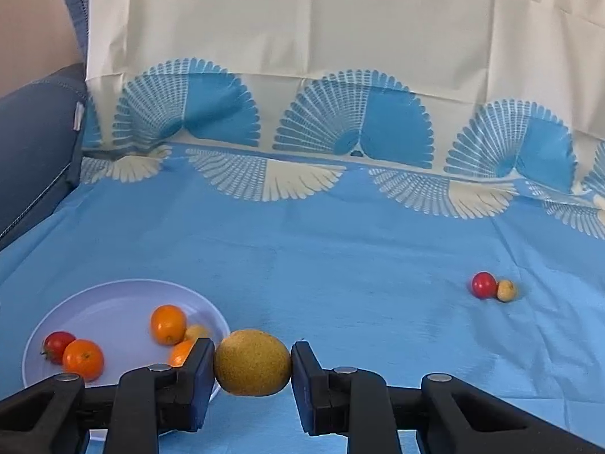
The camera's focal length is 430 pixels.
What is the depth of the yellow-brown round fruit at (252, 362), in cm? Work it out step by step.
True size ≈ 2.1 cm
Endpoints: (252, 329), (252, 396)
Size in the image = 396 − 329 = 67 px
Depth = focal length × true size ÷ size in the image = 430 × 2.1 ÷ 67 = 13.5 cm
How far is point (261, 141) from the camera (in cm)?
70.5
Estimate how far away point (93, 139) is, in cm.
70.6
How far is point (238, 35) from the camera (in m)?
0.63
